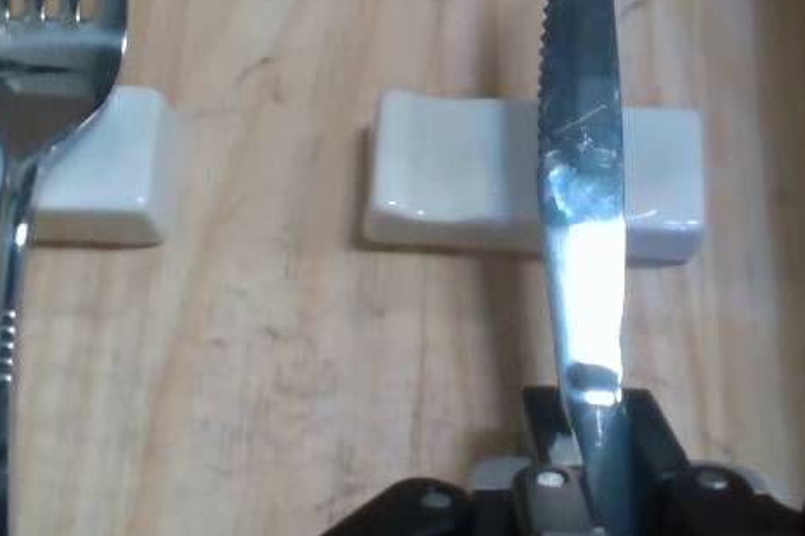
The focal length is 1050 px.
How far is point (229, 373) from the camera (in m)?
0.227
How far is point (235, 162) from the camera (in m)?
0.246
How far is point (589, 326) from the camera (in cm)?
17.7
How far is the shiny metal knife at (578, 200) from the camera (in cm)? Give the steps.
True span: about 1.4 cm
Endpoints: (542, 201), (623, 199)
Span in pixels = sqrt((623 - 542)^2 + (201 - 199)^2) = 81 px
Depth = focal length * true span / span in pixels = 1050 * 1.4 / 81 = 18.1 cm
